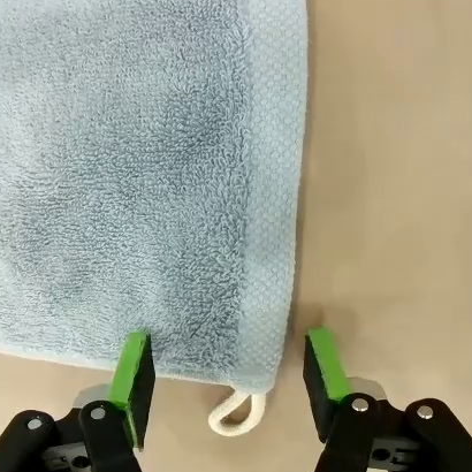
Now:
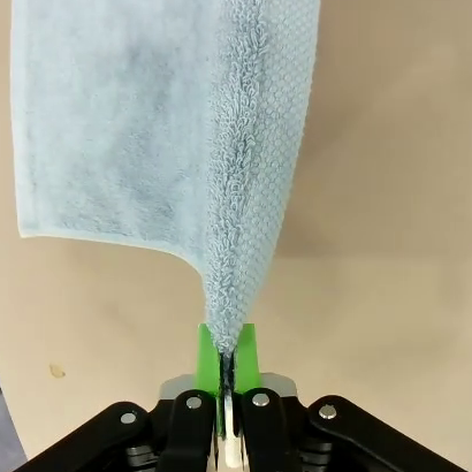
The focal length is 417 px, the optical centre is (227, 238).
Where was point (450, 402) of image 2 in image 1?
out of view
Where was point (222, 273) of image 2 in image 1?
moved
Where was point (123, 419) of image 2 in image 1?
on the gripper
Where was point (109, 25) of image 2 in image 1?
out of view
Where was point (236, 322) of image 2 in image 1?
moved
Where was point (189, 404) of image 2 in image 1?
on the gripper
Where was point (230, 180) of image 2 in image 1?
moved
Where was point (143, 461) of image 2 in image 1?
on the gripper
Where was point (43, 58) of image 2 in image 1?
out of view
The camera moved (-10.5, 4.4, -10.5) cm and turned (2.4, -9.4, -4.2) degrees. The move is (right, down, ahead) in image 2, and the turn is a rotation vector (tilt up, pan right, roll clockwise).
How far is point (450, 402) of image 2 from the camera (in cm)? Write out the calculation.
Match in image 1: out of view, so can't triangulate
Depth by eye ≈ 28.3 cm
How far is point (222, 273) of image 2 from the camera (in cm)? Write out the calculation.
Match in image 1: it moved, so can't triangulate
Depth by eye ≈ 13.3 cm
